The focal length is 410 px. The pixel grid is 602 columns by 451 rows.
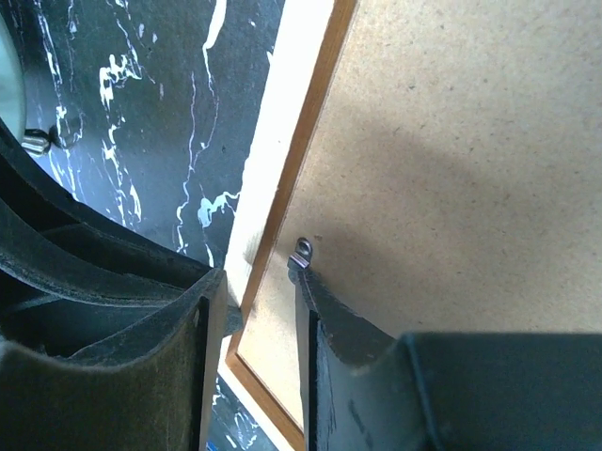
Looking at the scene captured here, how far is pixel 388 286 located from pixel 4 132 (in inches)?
5.27

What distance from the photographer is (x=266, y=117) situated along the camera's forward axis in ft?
0.401

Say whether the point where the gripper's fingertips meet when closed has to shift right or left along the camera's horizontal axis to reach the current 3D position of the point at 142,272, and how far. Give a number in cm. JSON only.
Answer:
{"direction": "left", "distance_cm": 4.8}

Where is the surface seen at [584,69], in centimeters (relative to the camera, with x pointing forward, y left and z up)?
(7.8, -5.3, 2.9)

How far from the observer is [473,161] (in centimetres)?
9.7

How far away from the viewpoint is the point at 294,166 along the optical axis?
0.131m

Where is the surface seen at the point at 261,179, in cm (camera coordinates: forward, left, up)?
(13.5, 1.3, 1.5)

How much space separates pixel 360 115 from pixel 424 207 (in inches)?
1.19

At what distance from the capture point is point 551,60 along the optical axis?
0.266 feet

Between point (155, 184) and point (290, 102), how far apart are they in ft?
0.496

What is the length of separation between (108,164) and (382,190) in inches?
9.15

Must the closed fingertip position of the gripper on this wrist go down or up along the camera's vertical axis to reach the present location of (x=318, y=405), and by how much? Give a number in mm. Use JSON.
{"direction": "down", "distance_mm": 21}

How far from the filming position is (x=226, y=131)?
6.74 inches

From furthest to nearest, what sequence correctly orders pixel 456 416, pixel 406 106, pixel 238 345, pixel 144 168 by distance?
pixel 144 168 > pixel 238 345 > pixel 406 106 > pixel 456 416

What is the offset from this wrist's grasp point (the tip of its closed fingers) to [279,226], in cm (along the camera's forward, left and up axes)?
(0.3, -0.8, 1.9)

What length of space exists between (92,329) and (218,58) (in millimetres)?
110

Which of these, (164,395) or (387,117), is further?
(387,117)

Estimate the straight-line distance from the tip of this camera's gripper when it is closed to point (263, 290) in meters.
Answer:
0.029

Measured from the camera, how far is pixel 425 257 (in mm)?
115

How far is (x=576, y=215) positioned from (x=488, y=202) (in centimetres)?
1.7

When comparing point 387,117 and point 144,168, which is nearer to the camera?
point 387,117

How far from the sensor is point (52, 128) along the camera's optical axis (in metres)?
0.347

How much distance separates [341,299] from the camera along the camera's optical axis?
14.3 centimetres

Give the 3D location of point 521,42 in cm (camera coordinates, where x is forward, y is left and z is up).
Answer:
(8.3, -4.4, 3.6)

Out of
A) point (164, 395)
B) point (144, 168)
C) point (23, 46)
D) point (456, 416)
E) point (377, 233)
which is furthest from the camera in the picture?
point (23, 46)

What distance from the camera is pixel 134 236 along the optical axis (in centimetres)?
16.3

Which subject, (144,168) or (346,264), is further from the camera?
(144,168)
